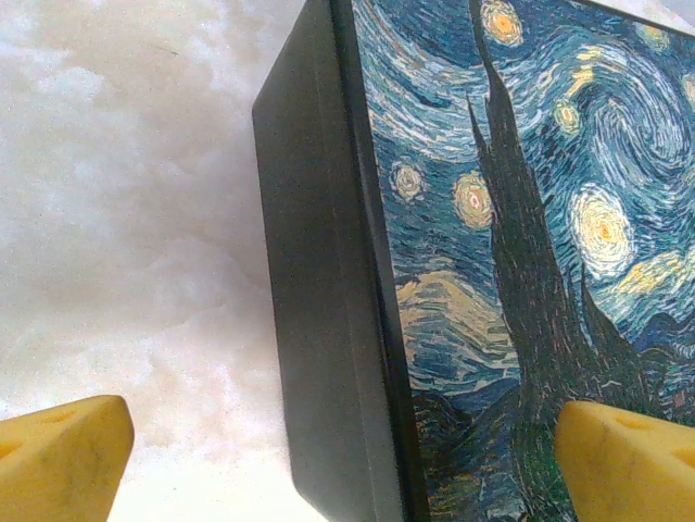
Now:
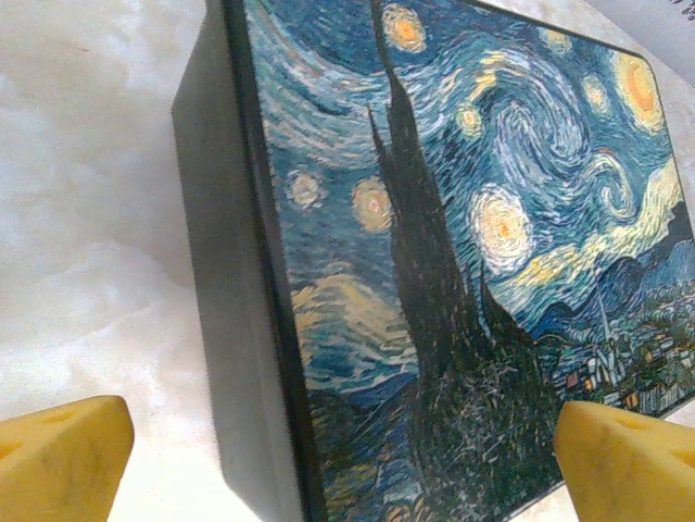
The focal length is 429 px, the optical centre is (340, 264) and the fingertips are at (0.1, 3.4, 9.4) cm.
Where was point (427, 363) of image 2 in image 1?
[528, 370]
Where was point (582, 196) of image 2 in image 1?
[685, 200]
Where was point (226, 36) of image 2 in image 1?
[331, 26]
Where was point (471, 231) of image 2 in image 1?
[571, 232]
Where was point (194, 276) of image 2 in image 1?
[270, 274]
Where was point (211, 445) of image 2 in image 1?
[281, 445]
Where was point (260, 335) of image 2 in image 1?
[359, 331]
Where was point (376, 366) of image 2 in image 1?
[478, 369]
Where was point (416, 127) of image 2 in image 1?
[515, 122]
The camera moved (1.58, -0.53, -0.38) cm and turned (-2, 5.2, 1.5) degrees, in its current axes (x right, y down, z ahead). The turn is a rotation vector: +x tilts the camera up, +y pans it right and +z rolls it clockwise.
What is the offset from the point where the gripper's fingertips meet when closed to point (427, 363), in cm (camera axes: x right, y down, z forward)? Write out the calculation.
Match in image 1: (528, 370)
Lens distortion: small
With the camera's turn undone = (528, 370) rotated by (2, -5.2, -1.5) degrees = (484, 347)
Disparity in x = 484 - 427 = 57 px
Pixels from centre = 484 - 340 = 144 px
Depth = (focal length * move right - pixels from centre * move ahead) / disparity = (429 * 1.58 - 144 * (-0.38)) / 57 = (677.82 - (-54.72)) / 57 = 732.54 / 57 = 12.9 cm
Right of the camera = (x - centre x) * depth / focal length = (427 - 340) * 12.9 / 429 = 2.6 cm
Down from the camera = (y - centre y) * depth / focal length = (363 - 264) * 12.9 / 429 = 3.0 cm
From the fingertips = (right, down, depth) - fingertips = (2.6, 3.0, 12.9) - (0.1, 3.4, 9.4) = (2.5, -0.4, 3.5) cm
Between the fingers? no
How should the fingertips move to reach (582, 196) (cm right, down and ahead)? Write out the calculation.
Match in image 1: (685, 200)
Lens distortion: small
With the camera's turn undone = (685, 200) rotated by (2, -5.2, -1.5) degrees = (625, 181)
Disparity in x = 625 - 582 = 43 px
Pixels from centre = 625 - 340 = 285 px
Depth = (focal length * move right - pixels from centre * move ahead) / disparity = (429 * 1.58 - 285 * (-0.38)) / 43 = (677.82 - (-108.3)) / 43 = 786.12 / 43 = 18.3 cm
Right of the camera ≈ 10.5 cm
Down from the camera ≈ -2.9 cm
From the fingertips = (right, down, depth) - fingertips = (10.5, -2.9, 18.3) - (0.1, 3.4, 9.4) = (10.4, -6.3, 8.9) cm
Between the fingers? no
